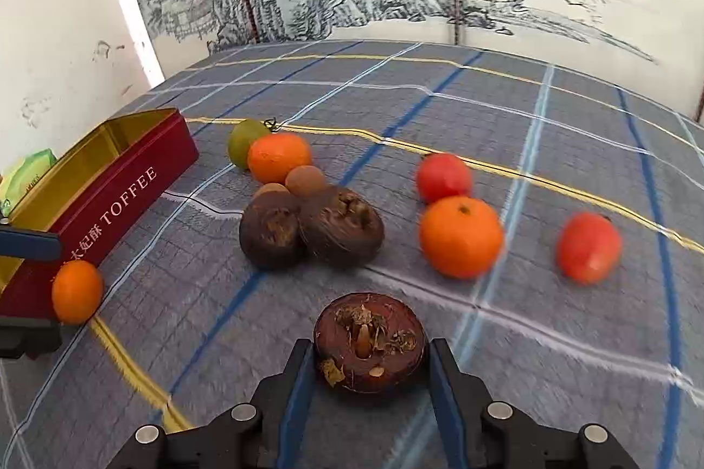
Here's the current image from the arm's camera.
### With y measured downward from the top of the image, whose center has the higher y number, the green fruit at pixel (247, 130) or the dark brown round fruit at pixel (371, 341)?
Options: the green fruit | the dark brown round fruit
the dark brown round fruit

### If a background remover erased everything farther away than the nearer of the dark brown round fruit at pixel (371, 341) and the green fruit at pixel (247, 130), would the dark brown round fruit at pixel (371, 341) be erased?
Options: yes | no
no

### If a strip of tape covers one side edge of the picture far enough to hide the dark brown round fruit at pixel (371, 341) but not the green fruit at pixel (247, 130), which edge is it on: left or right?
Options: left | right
right

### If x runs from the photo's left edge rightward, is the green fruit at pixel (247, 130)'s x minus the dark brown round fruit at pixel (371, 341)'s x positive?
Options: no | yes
no

